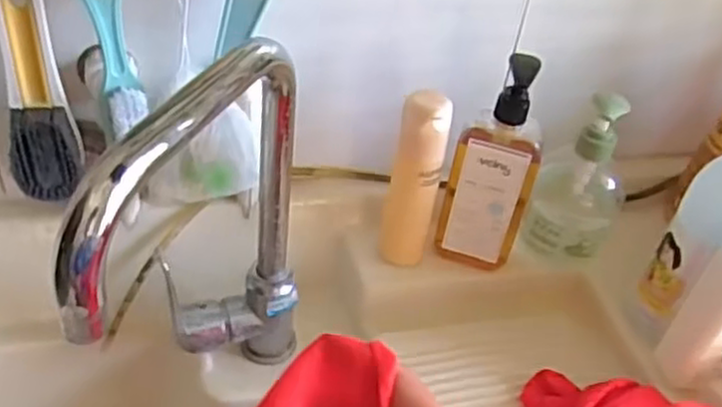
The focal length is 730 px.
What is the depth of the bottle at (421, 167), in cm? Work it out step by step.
Endpoints: (433, 89), (397, 265)
Real size ≈ 15.3 cm
Size in pixels = √((433 − 397)² + (265 − 89)²) = 180 px
Distance from the camera = focal length × real size ÷ size in pixels = 730 × 15.3 ÷ 180 = 62.0 cm
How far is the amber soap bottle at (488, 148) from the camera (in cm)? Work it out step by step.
Endpoints: (532, 54), (462, 262)
Real size ≈ 18.6 cm
Size in pixels = √((532 − 462)² + (262 − 54)²) = 219 px
Distance from the camera = focal length × real size ÷ size in pixels = 730 × 18.6 ÷ 219 = 62.0 cm
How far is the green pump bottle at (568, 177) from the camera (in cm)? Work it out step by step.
Endpoints: (618, 94), (552, 258)
Real size ≈ 15.5 cm
Size in pixels = √((618 − 552)² + (258 − 94)²) = 177 px
Distance from the camera = focal length × real size ÷ size in pixels = 730 × 15.5 ÷ 177 = 63.9 cm
